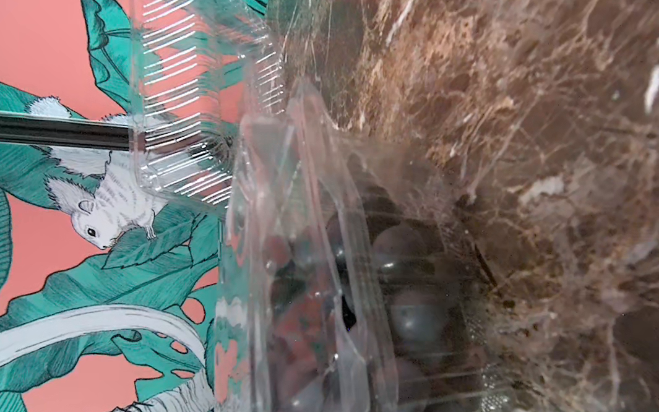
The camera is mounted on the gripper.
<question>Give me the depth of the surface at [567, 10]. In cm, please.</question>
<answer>11.3 centimetres</answer>
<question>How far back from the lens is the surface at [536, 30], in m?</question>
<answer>0.123 metres</answer>
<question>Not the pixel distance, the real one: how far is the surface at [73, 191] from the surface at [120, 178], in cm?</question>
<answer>7.4 centimetres</answer>
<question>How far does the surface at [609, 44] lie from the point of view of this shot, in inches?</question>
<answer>4.0 inches</answer>
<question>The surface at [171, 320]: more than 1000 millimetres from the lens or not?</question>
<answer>Nope</answer>
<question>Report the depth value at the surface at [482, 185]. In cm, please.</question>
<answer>14.2 centimetres</answer>
